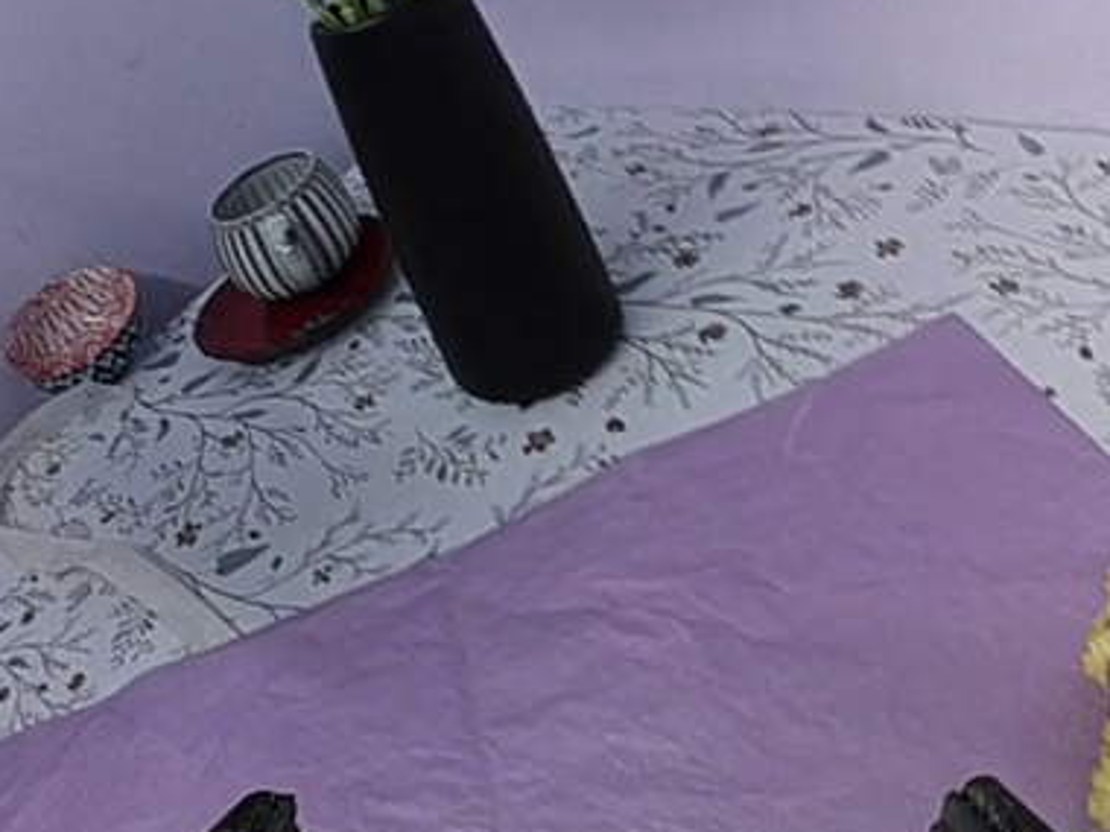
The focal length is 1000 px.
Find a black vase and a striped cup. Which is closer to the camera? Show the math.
Black vase: at (489, 229), depth ≈ 45.4 cm
Striped cup: at (287, 223), depth ≈ 59.7 cm
Comparison: 45.4 < 59.7
Answer: black vase
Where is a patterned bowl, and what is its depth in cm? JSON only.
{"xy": [71, 337], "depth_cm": 67.9}
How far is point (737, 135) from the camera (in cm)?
67.0
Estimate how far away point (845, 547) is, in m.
0.377
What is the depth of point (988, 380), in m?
0.422
